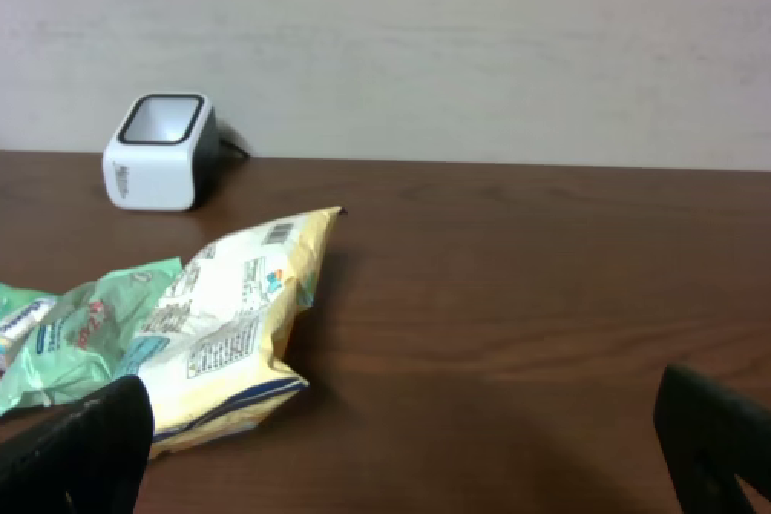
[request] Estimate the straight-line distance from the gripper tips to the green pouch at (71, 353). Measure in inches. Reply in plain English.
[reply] About 10.2 inches from the green pouch at (71, 353).
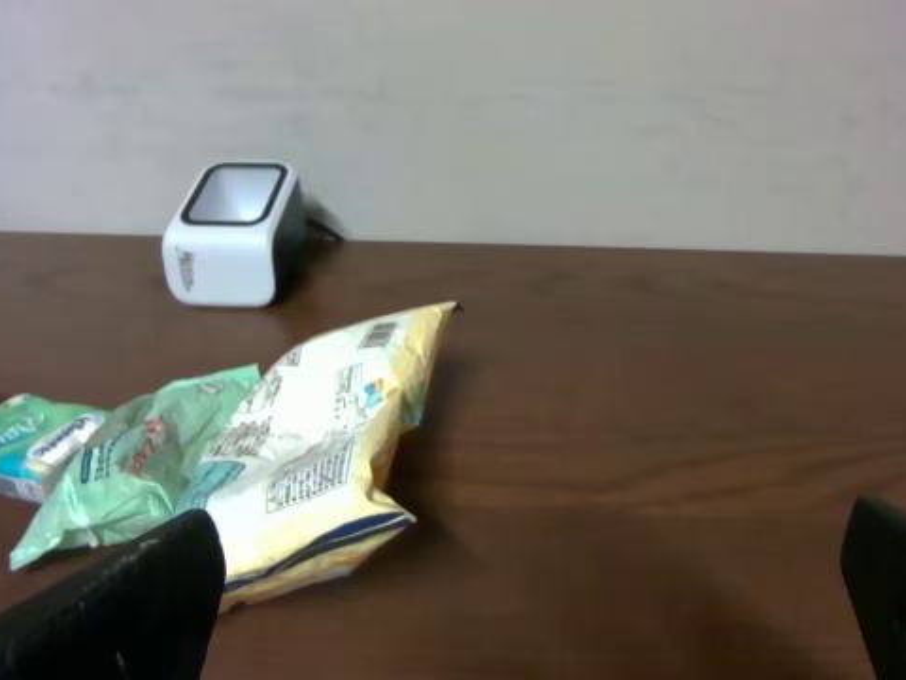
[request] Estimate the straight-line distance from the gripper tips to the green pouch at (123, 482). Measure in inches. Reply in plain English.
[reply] About 10.1 inches from the green pouch at (123, 482).
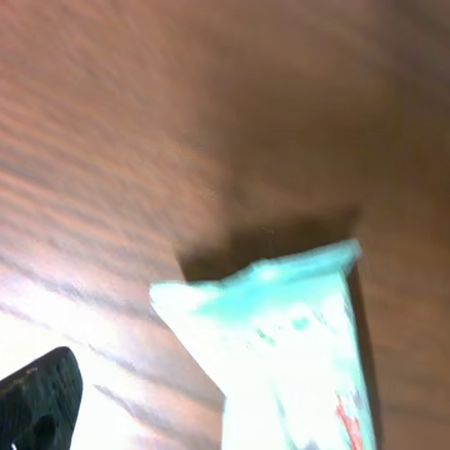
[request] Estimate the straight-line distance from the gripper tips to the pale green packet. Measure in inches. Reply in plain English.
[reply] About 3.0 inches from the pale green packet.
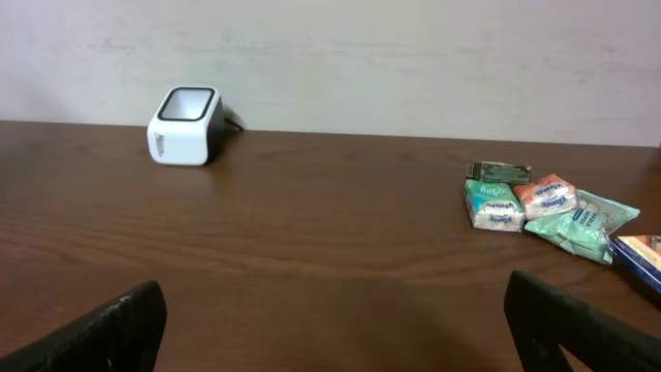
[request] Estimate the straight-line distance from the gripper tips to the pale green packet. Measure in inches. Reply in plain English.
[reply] About 14.3 inches from the pale green packet.
